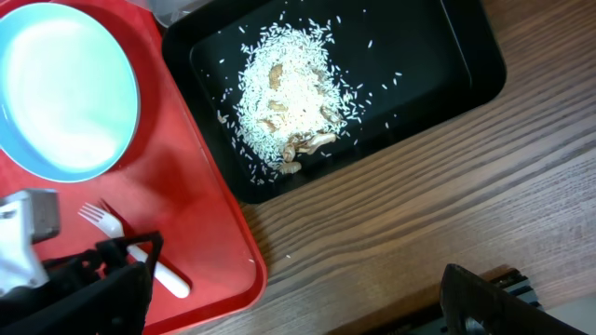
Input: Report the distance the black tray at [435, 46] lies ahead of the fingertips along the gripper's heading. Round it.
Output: 9 inches
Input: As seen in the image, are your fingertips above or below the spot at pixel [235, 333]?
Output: Above
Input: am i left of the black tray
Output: Yes
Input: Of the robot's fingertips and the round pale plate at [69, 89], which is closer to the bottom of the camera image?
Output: The robot's fingertips
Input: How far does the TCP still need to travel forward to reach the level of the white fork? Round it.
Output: 9 inches
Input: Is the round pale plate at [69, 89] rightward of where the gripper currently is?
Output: No
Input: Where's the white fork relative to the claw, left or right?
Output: Left
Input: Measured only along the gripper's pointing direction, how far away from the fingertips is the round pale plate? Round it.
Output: 10 inches
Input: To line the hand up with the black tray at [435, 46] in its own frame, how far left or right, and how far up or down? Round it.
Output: Right: 5 inches; up: 2 inches
